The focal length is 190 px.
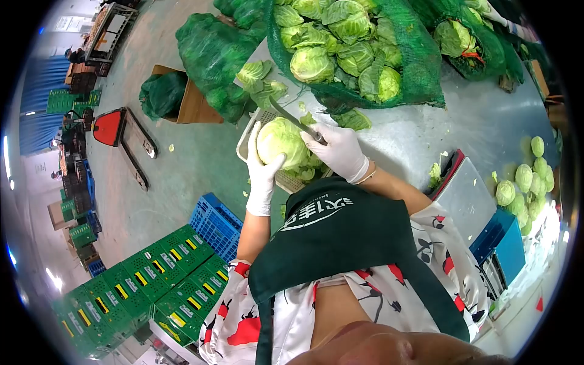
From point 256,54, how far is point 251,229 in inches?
24.69

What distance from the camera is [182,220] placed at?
5.899 ft

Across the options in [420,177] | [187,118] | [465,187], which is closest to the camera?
[465,187]

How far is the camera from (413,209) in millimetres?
305

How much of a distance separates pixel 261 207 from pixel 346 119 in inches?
15.36

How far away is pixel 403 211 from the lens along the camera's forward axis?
238 mm

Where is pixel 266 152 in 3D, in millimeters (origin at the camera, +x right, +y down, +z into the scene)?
(-40, -54, 345)

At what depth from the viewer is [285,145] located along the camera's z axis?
330mm

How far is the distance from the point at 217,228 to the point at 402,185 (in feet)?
5.173

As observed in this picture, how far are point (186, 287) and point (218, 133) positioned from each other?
129.2 cm

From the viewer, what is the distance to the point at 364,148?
57.2 centimetres

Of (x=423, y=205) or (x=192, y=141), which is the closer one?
(x=423, y=205)

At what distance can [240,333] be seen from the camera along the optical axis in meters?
0.178

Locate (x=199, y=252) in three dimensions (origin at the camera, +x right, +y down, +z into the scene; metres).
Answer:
(-0.806, 0.652, 1.481)

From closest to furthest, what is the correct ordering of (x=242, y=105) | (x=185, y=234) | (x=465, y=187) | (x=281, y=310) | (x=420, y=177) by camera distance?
(x=281, y=310) → (x=465, y=187) → (x=420, y=177) → (x=242, y=105) → (x=185, y=234)

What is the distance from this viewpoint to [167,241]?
4.247ft

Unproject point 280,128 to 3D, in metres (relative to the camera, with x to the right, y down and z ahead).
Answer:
(-0.015, -0.095, 0.329)

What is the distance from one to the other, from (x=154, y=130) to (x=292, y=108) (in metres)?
1.924

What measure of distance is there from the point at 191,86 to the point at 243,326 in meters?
1.202

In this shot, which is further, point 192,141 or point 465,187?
point 192,141

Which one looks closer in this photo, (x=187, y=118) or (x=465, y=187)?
(x=465, y=187)

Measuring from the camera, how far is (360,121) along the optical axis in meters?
0.534

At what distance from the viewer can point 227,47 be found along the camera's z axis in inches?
27.60
